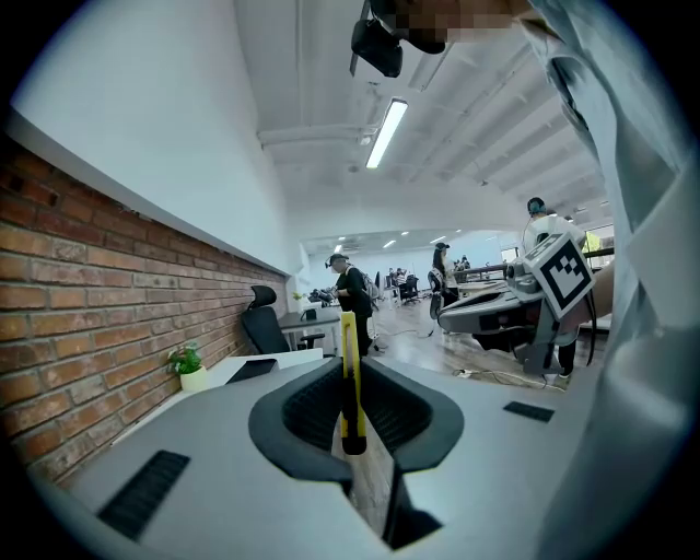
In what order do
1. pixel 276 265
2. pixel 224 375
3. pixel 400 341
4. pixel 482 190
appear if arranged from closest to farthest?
pixel 224 375, pixel 276 265, pixel 400 341, pixel 482 190

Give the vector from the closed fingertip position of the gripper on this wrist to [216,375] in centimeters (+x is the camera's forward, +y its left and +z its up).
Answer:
(49.9, 66.2, -42.2)

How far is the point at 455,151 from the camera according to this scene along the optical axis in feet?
8.627

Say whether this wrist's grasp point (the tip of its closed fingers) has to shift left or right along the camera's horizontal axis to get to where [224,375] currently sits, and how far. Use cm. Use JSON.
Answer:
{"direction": "left", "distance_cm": 61.1}

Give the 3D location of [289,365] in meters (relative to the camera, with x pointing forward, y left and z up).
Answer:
(0.737, 0.300, -0.432)

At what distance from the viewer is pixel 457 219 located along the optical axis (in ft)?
12.707

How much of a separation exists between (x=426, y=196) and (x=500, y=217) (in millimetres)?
2950

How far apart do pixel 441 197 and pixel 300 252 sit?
12.387ft

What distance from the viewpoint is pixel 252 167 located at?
4.170ft

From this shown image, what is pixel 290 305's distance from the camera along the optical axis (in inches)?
120.90

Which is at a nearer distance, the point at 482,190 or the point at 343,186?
the point at 343,186

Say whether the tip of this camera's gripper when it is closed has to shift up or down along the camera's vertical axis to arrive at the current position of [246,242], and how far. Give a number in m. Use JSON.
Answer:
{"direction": "up", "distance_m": 0.334}

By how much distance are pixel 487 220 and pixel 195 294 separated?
620.7 centimetres

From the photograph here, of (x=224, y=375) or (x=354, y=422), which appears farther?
(x=224, y=375)

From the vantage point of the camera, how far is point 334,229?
133.53 inches

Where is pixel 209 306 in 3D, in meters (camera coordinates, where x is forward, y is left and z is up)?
(0.787, 0.816, -0.165)

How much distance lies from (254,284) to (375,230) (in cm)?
277.1

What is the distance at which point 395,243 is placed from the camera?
5.053 m

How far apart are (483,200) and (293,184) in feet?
17.462

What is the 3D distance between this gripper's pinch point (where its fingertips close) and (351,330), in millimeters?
23

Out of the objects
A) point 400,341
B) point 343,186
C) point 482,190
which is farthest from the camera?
point 482,190

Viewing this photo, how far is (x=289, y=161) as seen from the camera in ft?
7.588

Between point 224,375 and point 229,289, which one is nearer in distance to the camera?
point 224,375

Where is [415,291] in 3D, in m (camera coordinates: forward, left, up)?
(5.399, -2.201, -0.442)

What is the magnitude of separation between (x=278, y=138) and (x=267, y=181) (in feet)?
1.827

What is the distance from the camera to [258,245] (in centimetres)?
141.0

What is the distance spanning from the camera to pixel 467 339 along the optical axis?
2.287 meters
